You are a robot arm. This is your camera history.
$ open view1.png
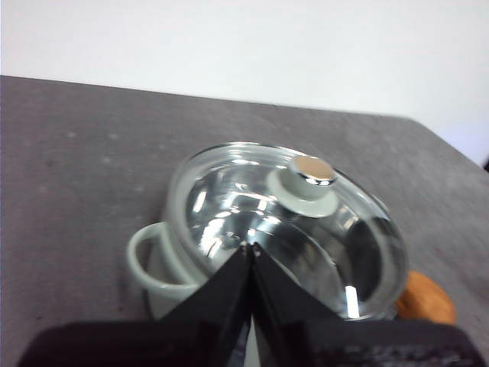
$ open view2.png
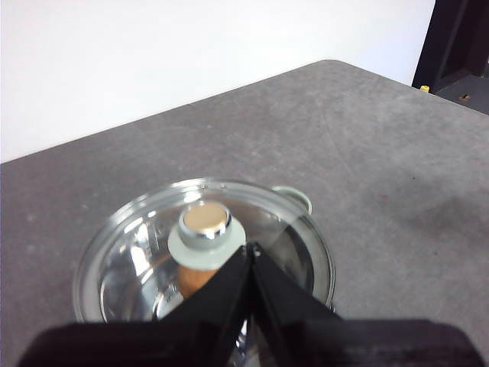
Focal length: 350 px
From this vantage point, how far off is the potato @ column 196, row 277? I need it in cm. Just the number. 36.0
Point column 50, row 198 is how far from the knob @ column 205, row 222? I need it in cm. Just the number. 43.8
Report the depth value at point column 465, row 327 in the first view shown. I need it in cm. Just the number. 48.0
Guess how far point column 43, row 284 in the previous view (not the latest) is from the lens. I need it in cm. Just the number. 35.3
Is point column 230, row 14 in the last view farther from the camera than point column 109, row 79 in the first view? Yes
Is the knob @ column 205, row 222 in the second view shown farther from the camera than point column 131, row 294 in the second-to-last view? No
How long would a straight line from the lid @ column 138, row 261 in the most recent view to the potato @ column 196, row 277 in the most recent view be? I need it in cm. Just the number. 7.7
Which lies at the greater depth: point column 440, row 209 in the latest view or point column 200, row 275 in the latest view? point column 440, row 209 in the latest view
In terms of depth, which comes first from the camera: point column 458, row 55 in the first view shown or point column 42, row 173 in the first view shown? point column 42, row 173 in the first view shown
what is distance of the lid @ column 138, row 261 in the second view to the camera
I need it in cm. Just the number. 39.1
